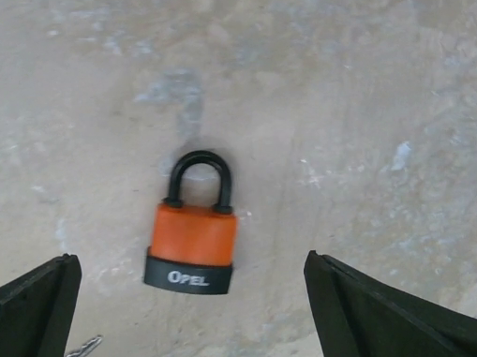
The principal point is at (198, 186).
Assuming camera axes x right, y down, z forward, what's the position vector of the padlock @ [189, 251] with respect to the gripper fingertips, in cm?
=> (-0.3, 0.6, 5.6)
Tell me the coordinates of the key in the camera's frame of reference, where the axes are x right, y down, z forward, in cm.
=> (-6.7, 9.9, 24.6)
